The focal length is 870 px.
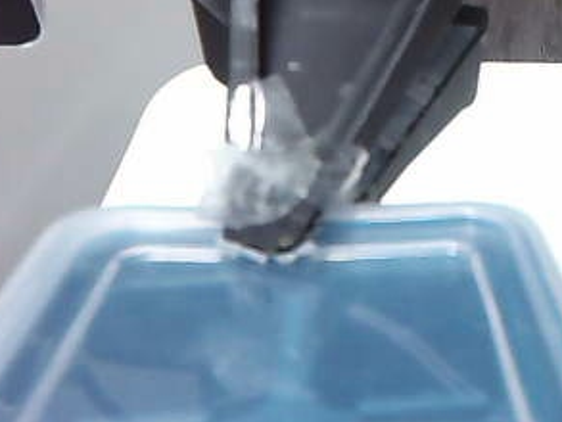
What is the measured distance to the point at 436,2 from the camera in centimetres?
14.5

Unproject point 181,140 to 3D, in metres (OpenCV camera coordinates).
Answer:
(-0.065, -0.046, 0.587)

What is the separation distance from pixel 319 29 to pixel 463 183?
0.360 metres

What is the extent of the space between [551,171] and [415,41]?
35.6cm

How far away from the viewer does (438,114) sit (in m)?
0.172

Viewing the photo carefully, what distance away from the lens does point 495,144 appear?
0.504 metres

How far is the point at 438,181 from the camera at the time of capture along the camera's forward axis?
497mm

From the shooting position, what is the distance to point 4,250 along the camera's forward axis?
958 millimetres

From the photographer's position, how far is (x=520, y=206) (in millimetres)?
465

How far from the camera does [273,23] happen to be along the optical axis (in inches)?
5.77

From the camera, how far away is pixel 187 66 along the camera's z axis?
1233mm

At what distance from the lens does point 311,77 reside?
14.1cm

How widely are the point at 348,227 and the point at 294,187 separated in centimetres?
1.3

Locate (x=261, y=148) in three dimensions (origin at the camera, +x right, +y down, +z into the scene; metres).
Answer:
(-0.003, -0.010, 0.135)

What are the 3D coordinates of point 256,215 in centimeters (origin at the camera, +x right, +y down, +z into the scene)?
(-0.4, 0.1, 13.5)
